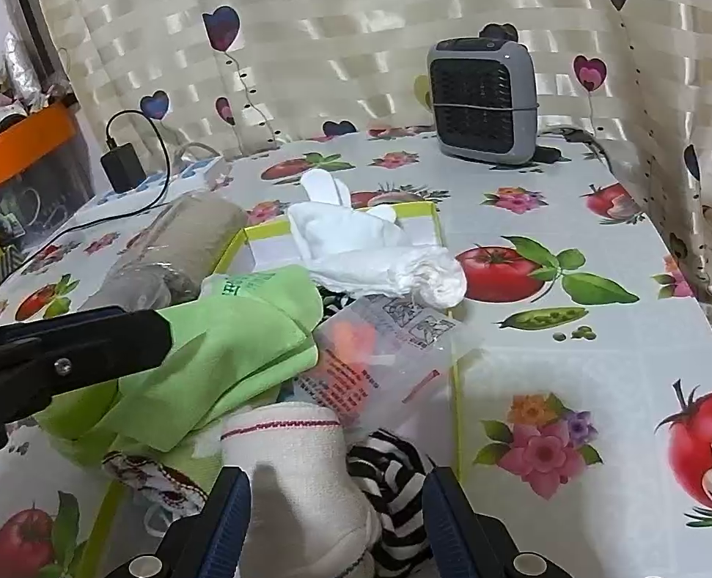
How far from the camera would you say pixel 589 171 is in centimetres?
40.9

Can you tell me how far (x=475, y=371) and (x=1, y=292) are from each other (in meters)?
0.634

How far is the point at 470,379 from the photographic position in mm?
223

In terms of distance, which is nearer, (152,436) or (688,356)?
(152,436)

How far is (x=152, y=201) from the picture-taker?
0.571 meters

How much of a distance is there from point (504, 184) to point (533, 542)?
335 mm

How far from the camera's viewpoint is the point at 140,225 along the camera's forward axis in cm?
52.7

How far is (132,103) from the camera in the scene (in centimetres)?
61.6

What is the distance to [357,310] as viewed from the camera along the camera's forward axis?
0.215 metres

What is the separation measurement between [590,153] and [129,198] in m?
0.596

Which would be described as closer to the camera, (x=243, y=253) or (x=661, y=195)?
(x=243, y=253)

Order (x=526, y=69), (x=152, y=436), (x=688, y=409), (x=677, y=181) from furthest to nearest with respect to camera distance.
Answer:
(x=677, y=181), (x=526, y=69), (x=688, y=409), (x=152, y=436)

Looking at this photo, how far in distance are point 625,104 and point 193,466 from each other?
61.6cm

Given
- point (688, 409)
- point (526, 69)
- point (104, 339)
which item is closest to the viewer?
point (104, 339)

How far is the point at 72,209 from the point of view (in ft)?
2.360

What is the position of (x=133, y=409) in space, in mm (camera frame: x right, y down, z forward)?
(-78, 40, 140)

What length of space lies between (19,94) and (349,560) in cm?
88.3

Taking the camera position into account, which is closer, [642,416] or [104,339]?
[104,339]

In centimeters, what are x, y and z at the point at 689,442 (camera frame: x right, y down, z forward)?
(15.9, 6.3, 16.0)

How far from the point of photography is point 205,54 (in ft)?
1.837

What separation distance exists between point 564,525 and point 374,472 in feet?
0.271

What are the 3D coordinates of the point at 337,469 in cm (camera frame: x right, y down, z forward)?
(-0.6, 5.6, 13.4)

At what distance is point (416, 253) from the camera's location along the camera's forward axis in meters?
0.203
